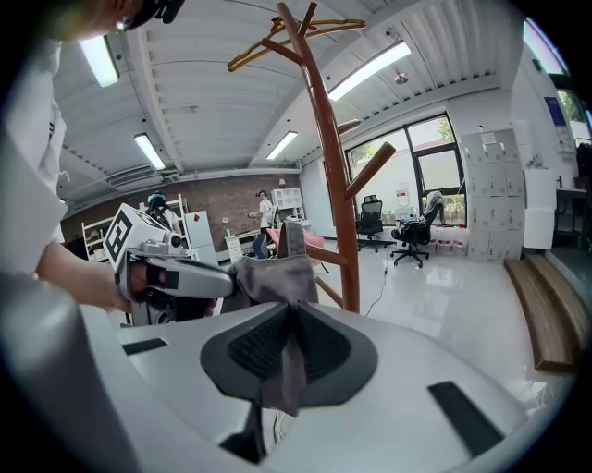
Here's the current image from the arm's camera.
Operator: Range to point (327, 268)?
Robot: Around 2446 millimetres.
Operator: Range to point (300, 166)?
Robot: Around 4611 millimetres.
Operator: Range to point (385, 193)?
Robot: Around 2976 millimetres.
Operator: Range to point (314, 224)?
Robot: Around 4935 millimetres.
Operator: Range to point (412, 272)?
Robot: Around 1652 millimetres.
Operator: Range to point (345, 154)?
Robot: Around 3558 millimetres.
